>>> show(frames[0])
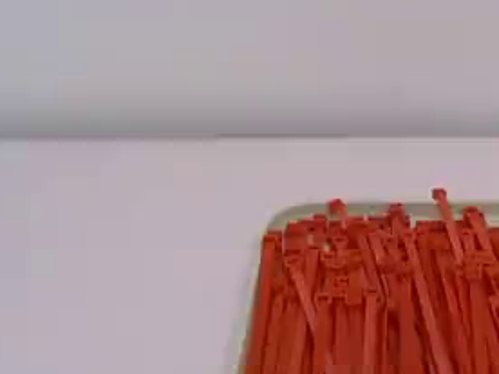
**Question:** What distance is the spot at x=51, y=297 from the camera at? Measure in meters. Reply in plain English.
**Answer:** From where the picture was taken, the spot at x=51, y=297 is about 0.425 meters away.

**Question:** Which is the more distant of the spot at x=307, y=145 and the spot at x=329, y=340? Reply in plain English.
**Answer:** Of the two, the spot at x=307, y=145 and the spot at x=329, y=340, the farther is the spot at x=307, y=145.

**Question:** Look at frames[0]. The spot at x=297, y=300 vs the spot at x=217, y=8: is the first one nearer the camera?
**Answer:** Yes.

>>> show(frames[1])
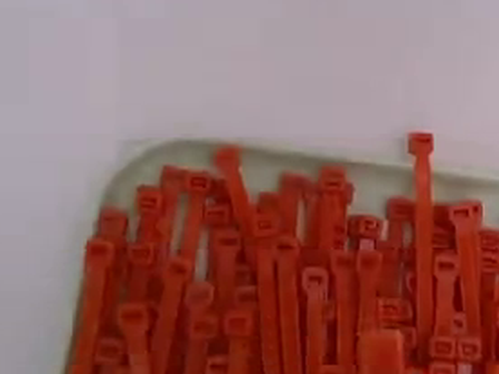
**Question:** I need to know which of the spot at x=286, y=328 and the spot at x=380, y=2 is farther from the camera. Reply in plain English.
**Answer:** Of the spot at x=286, y=328 and the spot at x=380, y=2, the one farther from the camera is the spot at x=380, y=2.

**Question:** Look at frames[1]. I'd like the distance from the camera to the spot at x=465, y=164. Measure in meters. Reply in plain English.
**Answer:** From the lens, the spot at x=465, y=164 is about 0.277 meters away.

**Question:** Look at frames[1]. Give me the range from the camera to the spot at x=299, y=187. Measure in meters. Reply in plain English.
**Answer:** The spot at x=299, y=187 lies at roughly 0.267 meters from the camera.

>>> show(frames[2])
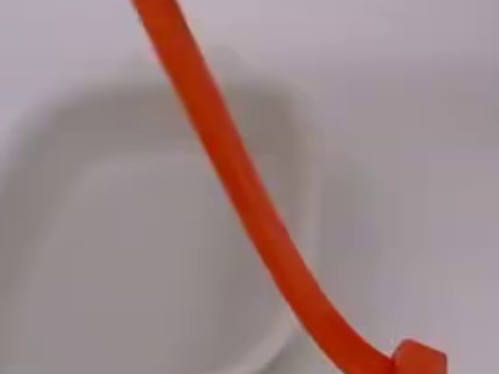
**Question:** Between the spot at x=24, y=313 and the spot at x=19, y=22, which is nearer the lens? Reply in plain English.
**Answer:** In the depth comparison of the spot at x=19, y=22 and the spot at x=24, y=313, the closer one is the spot at x=24, y=313.

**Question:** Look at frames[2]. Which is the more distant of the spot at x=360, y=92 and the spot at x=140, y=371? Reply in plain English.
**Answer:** Of the spot at x=360, y=92 and the spot at x=140, y=371, the camera is farther from the spot at x=360, y=92.

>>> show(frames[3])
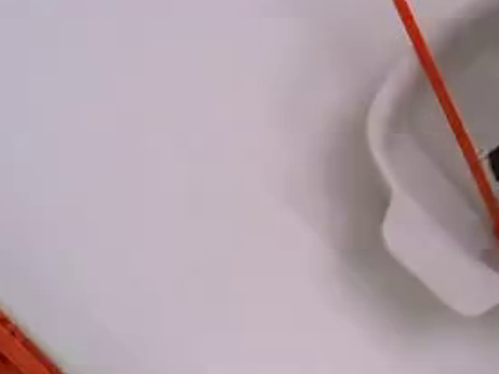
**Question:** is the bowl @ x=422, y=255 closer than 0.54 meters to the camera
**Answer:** Yes.

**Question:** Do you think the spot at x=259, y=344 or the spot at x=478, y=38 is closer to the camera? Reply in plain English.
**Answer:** Between the spot at x=259, y=344 and the spot at x=478, y=38, the one more in the foreground is the spot at x=259, y=344.

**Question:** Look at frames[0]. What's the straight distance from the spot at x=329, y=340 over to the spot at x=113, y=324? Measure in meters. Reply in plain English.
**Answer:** distance from the spot at x=329, y=340 to the spot at x=113, y=324 is roughly 0.121 meters

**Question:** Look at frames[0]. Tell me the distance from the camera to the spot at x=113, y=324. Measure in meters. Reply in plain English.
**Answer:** Measured from the camera, the spot at x=113, y=324 is 0.399 meters away.

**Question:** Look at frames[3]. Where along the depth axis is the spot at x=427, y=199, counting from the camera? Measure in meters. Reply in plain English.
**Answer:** The estimated depth of the spot at x=427, y=199 from the camera is 0.345 meters.

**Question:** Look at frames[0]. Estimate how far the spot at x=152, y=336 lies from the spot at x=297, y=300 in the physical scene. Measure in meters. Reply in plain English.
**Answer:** The spot at x=152, y=336 lies at a distance from the spot at x=297, y=300 of about 0.078 meters.

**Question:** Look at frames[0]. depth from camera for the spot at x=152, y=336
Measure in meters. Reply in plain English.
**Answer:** Looking through the camera, the spot at x=152, y=336 is about 0.388 meters away.

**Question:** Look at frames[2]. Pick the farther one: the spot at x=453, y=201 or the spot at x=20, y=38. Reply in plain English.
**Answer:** Looking at the spot at x=453, y=201 and the spot at x=20, y=38, the one further back is the spot at x=20, y=38.

